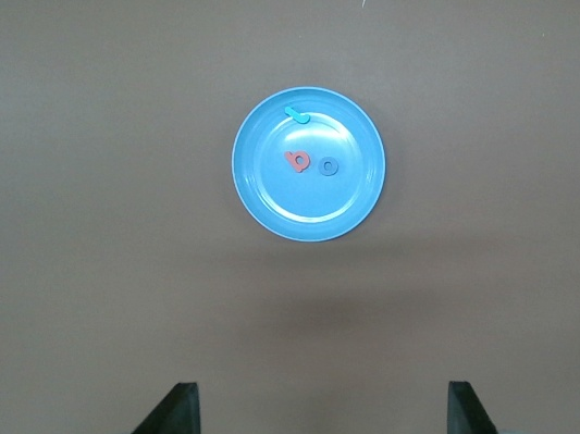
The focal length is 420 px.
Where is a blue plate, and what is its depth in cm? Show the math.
Pixel: (308, 152)
Edge pixels: (308, 87), (308, 240)
Apparent size = 240 - 87 = 153 px
Actual size ≈ 19.7 cm
Distance = focal length × actual size / apparent size = 420 × 19.7 / 153 = 54.1 cm
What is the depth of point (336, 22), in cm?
53.3
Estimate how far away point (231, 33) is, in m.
0.54
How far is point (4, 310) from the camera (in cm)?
60.2
